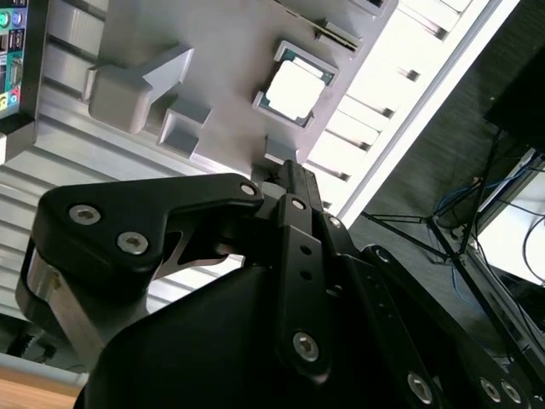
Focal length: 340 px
Prompt: camera distance: pixel [292, 217] less than the cpu near [293, 89]? Yes or no?
Response: Yes

Prompt: Determine whether pixel [170, 307] is positioned at a distance of less than 5 in from the camera. Yes or no?
Response: Yes

Prompt: Estimate the distance between the camera and pixel [421, 100].
Response: 12.8 in

Prompt: the depth at pixel [424, 160]?
Response: 49.5 in

